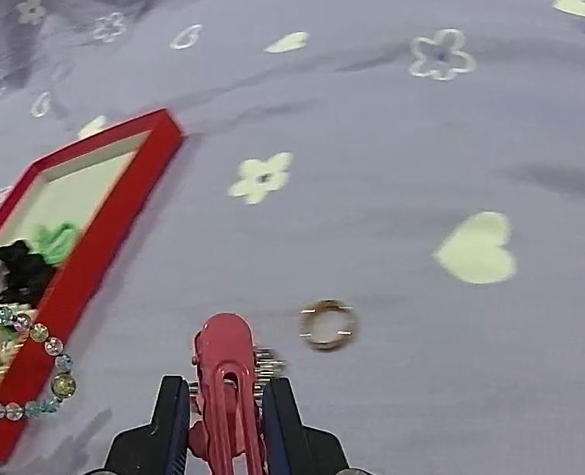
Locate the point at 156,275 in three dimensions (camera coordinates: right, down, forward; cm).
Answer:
(-8.1, 2.3, 27.8)

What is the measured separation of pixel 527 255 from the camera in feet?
0.633

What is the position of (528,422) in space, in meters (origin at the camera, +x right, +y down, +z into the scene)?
(0.086, 0.063, 0.146)

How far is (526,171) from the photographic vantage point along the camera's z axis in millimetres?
219

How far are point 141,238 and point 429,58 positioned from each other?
0.230 m

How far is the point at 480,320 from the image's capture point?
0.184 metres

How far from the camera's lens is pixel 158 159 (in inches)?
13.81

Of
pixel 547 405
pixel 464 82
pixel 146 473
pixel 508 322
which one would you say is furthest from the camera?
pixel 464 82

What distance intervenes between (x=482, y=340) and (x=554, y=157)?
0.350 feet

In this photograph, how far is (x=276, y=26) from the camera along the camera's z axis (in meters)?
0.410

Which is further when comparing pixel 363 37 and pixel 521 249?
pixel 363 37

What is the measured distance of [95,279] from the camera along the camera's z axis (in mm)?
290

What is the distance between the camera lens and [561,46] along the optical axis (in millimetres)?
252

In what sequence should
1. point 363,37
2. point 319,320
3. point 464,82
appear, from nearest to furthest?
point 319,320, point 464,82, point 363,37

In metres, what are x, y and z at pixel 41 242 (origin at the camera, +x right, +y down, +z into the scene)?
(-0.196, 0.002, 0.341)

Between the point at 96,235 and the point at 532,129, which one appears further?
the point at 96,235

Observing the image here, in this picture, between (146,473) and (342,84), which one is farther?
(342,84)

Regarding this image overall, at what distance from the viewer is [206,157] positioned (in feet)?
1.128

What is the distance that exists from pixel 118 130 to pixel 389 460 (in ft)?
1.155

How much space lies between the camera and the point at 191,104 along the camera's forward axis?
0.401 meters

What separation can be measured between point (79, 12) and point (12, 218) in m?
0.299

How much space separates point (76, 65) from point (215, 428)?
563 mm

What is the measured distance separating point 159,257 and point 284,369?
127 mm
